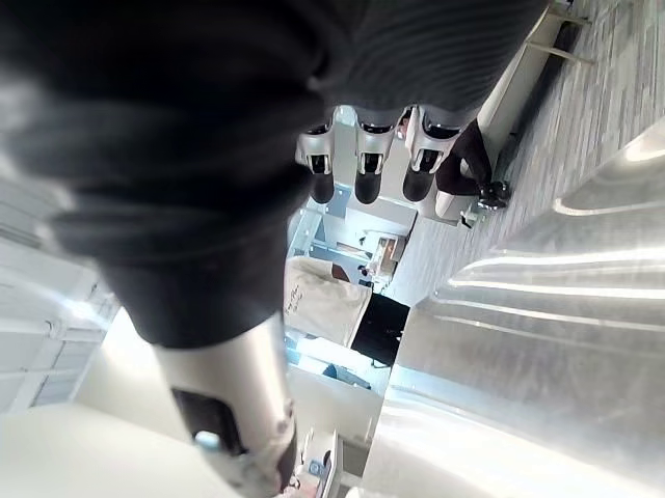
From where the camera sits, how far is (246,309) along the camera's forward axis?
70 millimetres

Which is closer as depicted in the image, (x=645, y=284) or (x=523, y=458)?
(x=645, y=284)

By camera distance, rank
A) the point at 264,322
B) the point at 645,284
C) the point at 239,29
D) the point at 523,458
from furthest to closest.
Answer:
the point at 523,458 → the point at 645,284 → the point at 264,322 → the point at 239,29

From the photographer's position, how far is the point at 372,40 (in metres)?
0.069

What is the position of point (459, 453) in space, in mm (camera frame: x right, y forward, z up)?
(89, 206, -128)

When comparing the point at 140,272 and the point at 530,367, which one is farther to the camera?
the point at 530,367

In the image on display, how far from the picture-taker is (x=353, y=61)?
0.071m

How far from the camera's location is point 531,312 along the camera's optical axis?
18.0 centimetres

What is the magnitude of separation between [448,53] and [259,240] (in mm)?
62

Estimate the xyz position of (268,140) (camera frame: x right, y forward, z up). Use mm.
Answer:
(-10, 55, 21)

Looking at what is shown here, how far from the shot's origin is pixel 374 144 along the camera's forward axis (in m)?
0.156

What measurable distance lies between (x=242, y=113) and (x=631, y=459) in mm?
151

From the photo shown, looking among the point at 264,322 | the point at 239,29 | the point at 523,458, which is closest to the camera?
the point at 239,29

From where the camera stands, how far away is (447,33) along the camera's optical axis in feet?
0.224

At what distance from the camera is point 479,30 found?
0.069 metres

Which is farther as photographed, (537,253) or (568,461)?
(537,253)

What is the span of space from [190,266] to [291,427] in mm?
62

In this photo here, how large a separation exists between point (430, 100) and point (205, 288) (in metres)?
0.081

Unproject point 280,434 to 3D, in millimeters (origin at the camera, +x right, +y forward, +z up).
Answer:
(-13, 93, -51)

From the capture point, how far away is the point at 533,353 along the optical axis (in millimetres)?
169

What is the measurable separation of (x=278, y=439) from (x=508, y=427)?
0.142 metres

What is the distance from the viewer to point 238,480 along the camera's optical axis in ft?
0.301

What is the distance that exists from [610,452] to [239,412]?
0.424 feet
